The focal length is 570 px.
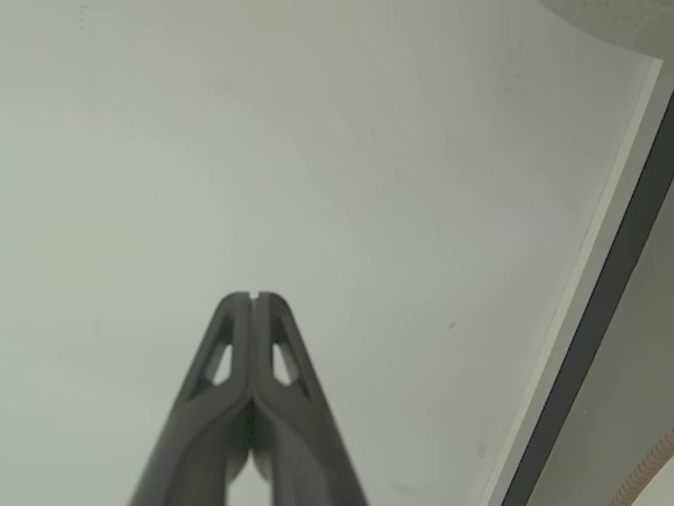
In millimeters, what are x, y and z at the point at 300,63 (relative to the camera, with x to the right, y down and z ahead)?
(-35, -173, 527)

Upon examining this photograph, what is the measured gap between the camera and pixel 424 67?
1.809 feet

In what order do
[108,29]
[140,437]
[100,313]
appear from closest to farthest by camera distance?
1. [108,29]
2. [100,313]
3. [140,437]

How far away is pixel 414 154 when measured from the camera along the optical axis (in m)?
0.588

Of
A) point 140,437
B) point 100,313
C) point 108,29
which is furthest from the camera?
point 140,437

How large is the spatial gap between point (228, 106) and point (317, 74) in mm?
87

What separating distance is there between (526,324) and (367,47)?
1.263 ft

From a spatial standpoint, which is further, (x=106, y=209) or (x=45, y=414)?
(x=45, y=414)

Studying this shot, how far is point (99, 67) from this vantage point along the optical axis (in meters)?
0.492

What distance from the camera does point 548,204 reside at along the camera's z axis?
25.42 inches

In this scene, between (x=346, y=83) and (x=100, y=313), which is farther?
(x=100, y=313)

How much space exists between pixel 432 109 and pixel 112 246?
349 mm

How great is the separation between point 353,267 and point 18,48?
0.390m

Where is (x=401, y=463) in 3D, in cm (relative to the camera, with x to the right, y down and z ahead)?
(8.5, 28.8, 78.7)

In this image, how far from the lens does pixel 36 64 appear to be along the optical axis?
480 millimetres

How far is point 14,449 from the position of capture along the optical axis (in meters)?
0.662

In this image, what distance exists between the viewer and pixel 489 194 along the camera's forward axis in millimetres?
624

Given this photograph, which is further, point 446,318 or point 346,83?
point 446,318

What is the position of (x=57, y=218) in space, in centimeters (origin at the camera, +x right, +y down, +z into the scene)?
(-28.3, -3.6, 54.6)

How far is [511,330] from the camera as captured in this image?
715 millimetres

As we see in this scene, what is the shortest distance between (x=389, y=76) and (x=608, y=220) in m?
0.296

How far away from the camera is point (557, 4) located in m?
0.365

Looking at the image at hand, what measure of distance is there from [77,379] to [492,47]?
0.567 m
